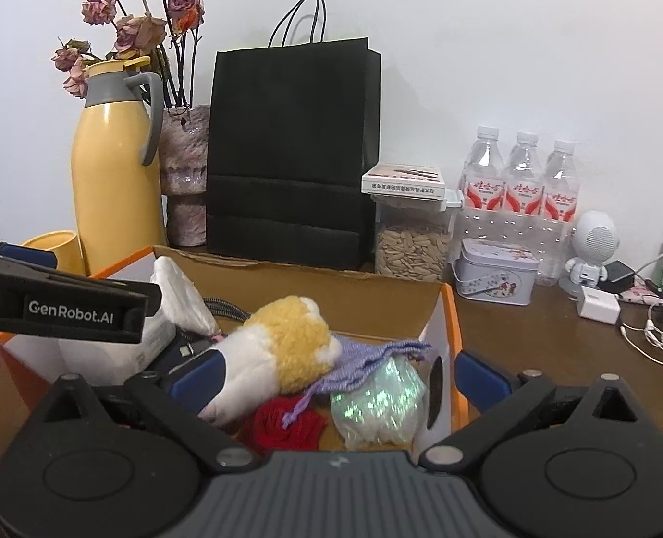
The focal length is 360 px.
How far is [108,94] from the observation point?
0.38 m

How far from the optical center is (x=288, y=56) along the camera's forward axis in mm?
439

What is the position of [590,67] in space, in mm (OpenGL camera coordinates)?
(412, 322, -393)

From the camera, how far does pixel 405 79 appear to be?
50.0cm

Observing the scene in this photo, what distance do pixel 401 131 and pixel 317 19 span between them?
0.810 feet

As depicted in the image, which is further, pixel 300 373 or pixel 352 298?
pixel 352 298

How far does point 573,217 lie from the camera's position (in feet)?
1.56

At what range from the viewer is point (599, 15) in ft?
1.14

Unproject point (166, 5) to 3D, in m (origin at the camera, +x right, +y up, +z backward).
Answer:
(-0.236, 0.370, -0.365)

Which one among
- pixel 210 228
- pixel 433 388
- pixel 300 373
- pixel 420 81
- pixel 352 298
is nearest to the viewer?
pixel 300 373

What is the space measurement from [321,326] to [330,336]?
0.042 ft

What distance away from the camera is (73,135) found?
73.9cm

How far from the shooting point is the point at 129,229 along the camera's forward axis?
17.24 inches

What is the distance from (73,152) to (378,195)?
0.44 meters

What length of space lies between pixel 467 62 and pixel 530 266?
12.79 inches

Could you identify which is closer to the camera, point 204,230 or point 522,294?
point 522,294

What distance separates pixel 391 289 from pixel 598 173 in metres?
0.43

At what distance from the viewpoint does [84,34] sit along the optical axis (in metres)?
0.62

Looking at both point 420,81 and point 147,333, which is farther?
point 420,81

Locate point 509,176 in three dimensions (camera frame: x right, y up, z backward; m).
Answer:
(0.262, 0.136, -0.469)

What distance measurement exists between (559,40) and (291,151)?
47.0 centimetres

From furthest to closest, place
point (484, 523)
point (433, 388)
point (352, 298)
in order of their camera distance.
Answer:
1. point (352, 298)
2. point (433, 388)
3. point (484, 523)

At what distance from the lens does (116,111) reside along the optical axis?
0.39 metres
